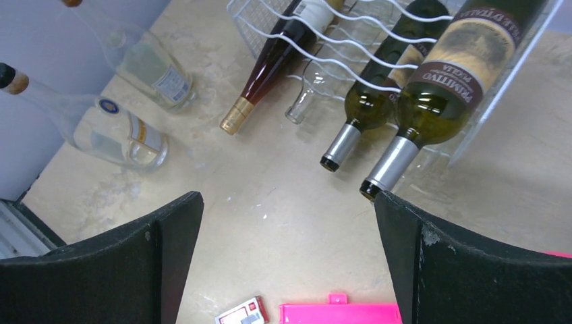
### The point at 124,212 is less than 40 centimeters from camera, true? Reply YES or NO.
NO.

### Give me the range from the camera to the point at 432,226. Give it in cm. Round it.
Approx. 10 centimeters.

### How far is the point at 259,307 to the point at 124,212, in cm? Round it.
Approx. 31 centimeters.

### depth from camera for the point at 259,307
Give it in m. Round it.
Approx. 0.41 meters.

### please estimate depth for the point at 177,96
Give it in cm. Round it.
Approx. 53 centimeters.

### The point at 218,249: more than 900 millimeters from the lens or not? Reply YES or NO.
NO.

